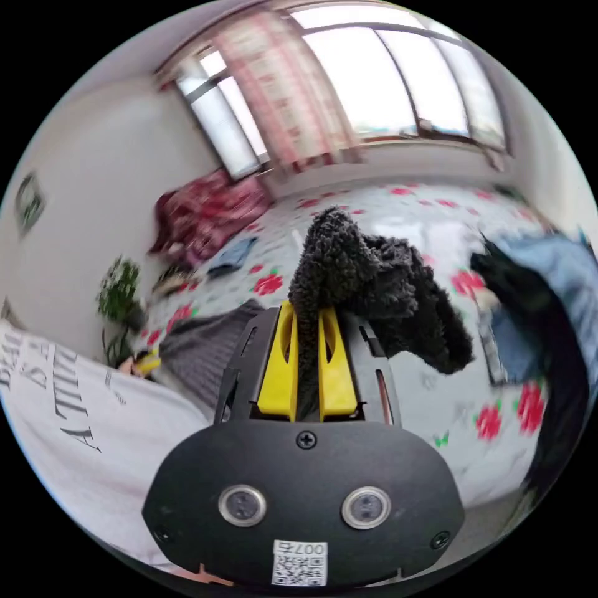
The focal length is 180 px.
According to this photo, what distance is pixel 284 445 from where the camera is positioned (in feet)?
0.140

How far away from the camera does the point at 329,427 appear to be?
0.047 meters

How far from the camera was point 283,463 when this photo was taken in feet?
0.125

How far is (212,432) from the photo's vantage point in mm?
44

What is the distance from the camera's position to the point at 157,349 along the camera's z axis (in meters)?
0.719

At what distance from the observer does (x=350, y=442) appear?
42 millimetres

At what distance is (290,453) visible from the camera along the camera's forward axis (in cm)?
4.0

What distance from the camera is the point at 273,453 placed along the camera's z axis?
0.041 meters

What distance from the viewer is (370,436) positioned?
43 mm
